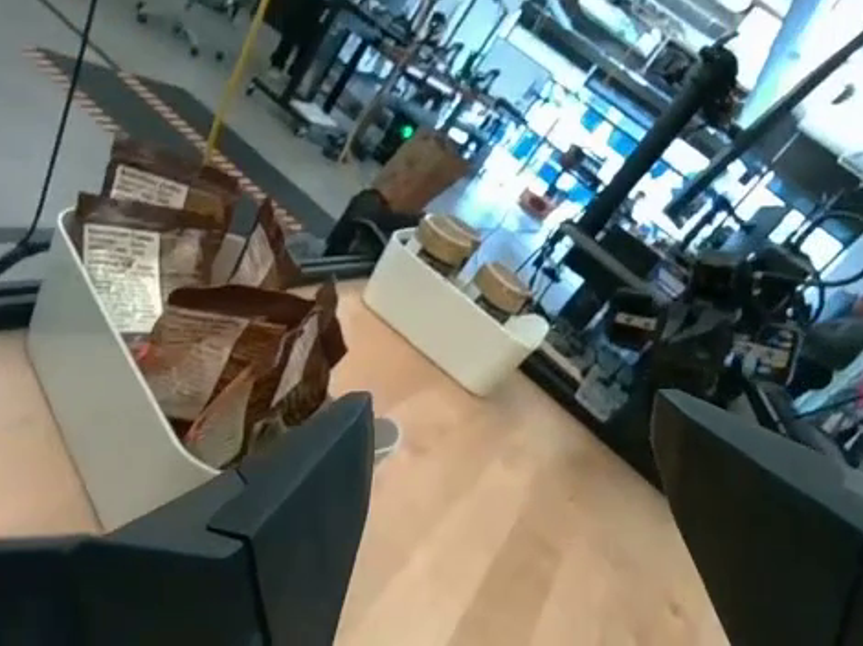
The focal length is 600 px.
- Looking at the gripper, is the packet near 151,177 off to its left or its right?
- Confirmed: left.
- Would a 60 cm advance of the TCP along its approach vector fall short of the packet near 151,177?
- nope
